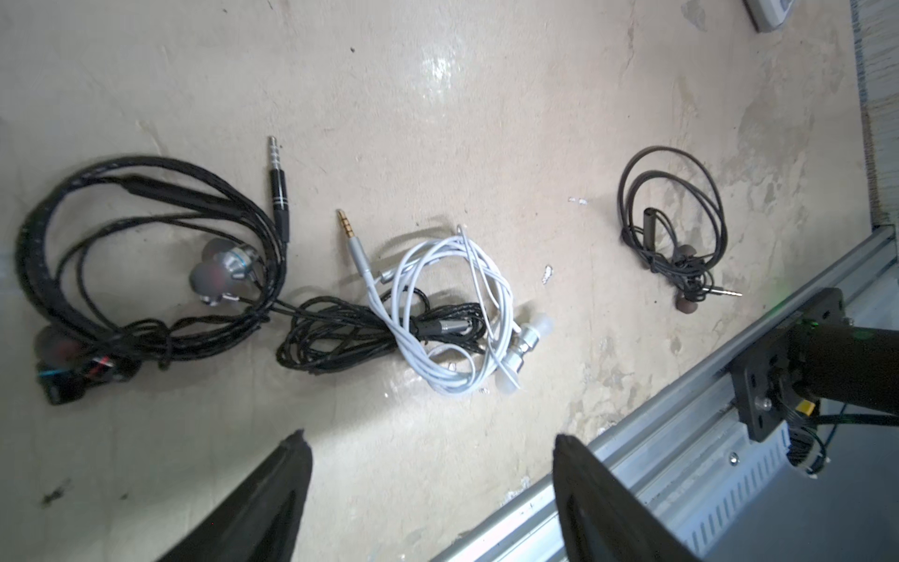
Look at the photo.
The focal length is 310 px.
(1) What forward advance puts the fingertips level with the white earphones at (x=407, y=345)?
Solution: about 42 mm
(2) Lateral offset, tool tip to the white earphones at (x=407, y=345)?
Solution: 12 mm left
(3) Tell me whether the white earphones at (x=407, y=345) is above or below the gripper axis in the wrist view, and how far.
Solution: 3 mm up
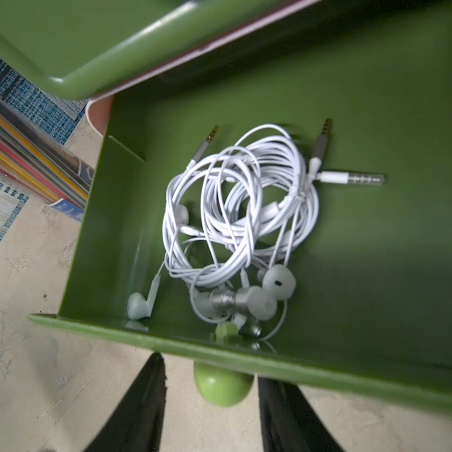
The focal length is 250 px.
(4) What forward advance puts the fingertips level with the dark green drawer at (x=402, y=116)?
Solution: about 63 mm
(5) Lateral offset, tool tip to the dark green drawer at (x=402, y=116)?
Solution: 86 mm right
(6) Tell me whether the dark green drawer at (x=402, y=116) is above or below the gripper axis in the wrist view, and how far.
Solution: 77 mm up
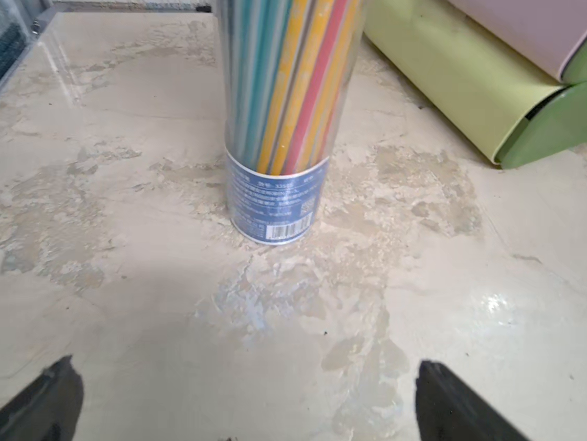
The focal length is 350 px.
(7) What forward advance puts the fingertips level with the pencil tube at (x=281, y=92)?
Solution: about 93 mm
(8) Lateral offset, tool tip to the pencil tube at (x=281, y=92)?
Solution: 13 mm right
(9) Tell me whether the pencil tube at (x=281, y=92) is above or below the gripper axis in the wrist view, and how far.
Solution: 50 mm up
